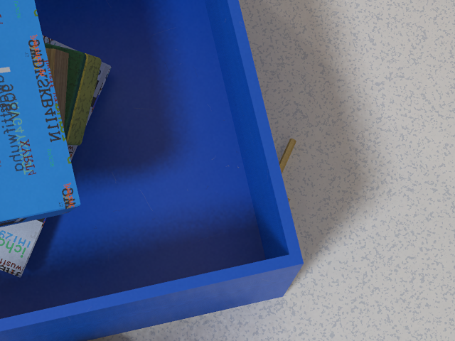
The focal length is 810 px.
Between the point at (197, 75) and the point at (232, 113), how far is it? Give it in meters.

0.048 metres

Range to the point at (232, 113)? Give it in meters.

0.609 metres

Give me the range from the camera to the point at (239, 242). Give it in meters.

0.600 metres

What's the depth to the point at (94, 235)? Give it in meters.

0.602 metres

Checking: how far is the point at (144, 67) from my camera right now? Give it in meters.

0.635 metres

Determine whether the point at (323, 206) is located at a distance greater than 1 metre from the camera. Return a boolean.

false

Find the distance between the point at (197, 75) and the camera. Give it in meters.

0.633 metres

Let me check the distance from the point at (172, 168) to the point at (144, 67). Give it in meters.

0.085 metres

